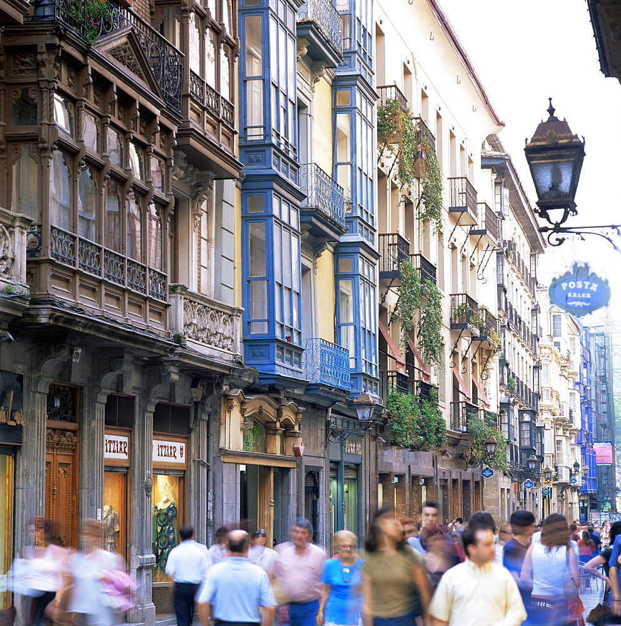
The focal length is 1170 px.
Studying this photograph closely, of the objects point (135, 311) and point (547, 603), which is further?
point (135, 311)

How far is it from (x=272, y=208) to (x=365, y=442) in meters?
10.3

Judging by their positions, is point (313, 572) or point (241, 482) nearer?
point (313, 572)

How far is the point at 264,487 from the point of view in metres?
24.6

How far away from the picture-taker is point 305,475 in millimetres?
27188

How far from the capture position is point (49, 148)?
15.5 metres

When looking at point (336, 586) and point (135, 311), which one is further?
point (135, 311)

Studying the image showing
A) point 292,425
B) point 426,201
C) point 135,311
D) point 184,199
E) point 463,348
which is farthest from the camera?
point 463,348

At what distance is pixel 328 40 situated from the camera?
27.7 meters

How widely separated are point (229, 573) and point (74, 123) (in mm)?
8912

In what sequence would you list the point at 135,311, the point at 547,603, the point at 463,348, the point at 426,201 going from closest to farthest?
the point at 547,603
the point at 135,311
the point at 426,201
the point at 463,348

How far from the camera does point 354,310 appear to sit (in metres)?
29.7

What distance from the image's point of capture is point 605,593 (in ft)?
48.0

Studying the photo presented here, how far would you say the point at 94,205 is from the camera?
56.2 feet

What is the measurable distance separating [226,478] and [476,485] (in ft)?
88.9

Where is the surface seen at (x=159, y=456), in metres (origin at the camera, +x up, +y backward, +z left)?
(-2.43, -19.94, 2.57)

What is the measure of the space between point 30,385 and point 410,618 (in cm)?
873

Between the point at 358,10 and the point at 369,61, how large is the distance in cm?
163

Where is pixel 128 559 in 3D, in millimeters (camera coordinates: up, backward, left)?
(-3909, -18547, 2884)

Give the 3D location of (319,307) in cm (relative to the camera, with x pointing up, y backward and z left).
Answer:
(13, -2834, -23)

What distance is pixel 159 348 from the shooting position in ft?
59.5

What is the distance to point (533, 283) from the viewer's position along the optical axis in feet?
240

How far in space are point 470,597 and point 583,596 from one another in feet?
69.3
